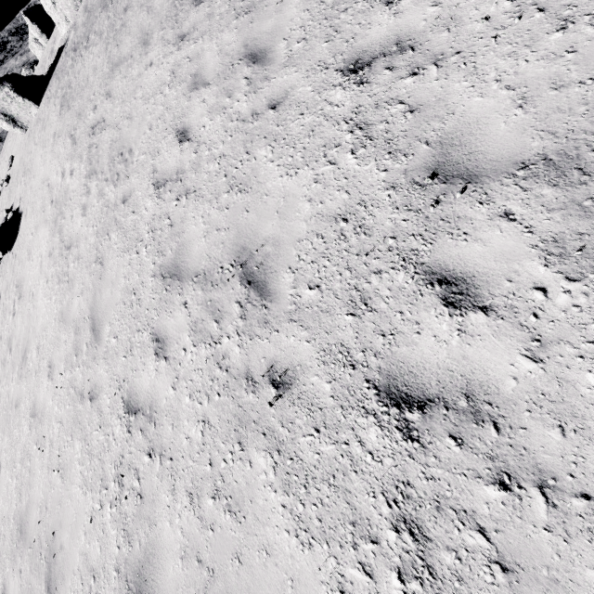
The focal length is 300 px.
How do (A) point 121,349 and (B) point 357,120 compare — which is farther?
(A) point 121,349

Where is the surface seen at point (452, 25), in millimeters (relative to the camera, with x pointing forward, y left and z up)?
(3373, -1766, 3083)

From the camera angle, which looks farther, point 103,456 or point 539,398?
point 103,456

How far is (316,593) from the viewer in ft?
8.59

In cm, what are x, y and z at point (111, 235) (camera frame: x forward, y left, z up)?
(661, 412, 137)

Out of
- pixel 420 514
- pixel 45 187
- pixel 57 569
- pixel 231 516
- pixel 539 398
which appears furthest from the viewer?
pixel 45 187

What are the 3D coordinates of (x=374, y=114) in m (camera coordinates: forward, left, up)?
(3.62, -0.94, 2.22)

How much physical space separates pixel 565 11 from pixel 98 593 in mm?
8557

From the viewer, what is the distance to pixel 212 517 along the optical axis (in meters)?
3.36

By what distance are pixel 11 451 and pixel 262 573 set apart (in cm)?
769

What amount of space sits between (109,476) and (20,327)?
7.20m

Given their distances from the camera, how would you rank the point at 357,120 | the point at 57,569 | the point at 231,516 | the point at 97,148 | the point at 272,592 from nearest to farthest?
the point at 272,592
the point at 231,516
the point at 357,120
the point at 57,569
the point at 97,148

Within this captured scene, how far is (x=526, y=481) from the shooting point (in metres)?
2.11

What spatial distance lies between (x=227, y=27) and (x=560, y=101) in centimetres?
639

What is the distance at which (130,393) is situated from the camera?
15.5 ft

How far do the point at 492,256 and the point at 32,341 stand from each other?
1040 cm

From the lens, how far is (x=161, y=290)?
4.97 m

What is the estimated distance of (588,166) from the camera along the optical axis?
2.38 m

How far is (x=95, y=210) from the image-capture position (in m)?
7.54

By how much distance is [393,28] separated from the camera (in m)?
3.81

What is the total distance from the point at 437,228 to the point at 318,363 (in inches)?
70.7

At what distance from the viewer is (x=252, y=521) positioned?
3.10 meters

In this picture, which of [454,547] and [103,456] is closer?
[454,547]
